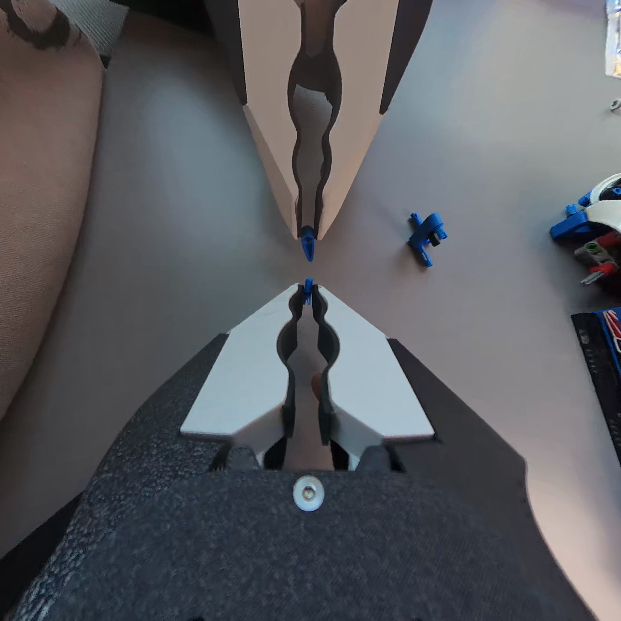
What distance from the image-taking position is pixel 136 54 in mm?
204

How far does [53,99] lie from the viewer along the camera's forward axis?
0.512 feet

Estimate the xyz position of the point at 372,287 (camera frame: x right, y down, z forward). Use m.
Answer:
(0.041, -0.015, 0.174)

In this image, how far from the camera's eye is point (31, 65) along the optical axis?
147 mm

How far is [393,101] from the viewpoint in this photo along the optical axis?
0.688 ft

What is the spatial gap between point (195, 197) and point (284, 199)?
8.3 cm

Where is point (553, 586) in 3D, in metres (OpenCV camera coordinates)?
(0.039, 0.044, 0.042)

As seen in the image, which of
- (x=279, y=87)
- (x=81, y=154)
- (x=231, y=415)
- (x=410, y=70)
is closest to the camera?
(x=231, y=415)

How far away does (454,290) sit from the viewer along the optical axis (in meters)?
0.177

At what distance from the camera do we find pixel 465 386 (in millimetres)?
163

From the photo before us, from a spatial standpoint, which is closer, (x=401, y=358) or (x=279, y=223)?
(x=401, y=358)

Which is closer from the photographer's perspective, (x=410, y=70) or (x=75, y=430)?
(x=75, y=430)

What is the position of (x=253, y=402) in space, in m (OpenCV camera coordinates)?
(-0.016, 0.025, 0.071)

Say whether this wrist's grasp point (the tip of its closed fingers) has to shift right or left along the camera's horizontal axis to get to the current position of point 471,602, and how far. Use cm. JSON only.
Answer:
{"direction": "right", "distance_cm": 2.3}

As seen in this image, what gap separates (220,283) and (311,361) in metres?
0.077

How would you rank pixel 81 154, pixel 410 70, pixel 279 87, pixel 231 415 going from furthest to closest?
pixel 410 70 > pixel 81 154 > pixel 279 87 > pixel 231 415

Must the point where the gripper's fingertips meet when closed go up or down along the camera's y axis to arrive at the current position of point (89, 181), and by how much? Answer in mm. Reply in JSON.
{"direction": "up", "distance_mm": 73}

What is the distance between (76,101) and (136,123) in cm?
3.3

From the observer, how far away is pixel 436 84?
21.6cm

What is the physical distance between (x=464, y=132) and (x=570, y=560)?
287mm

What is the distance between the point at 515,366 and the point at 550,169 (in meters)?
0.160

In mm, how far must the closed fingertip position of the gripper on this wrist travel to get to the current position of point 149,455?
111

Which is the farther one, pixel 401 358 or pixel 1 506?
pixel 1 506

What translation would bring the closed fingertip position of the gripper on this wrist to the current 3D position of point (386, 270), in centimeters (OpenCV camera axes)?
(5.1, -1.3, 2.5)

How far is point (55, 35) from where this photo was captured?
0.521ft

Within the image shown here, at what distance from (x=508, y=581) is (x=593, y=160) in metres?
0.304

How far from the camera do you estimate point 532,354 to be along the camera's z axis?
17.0 cm
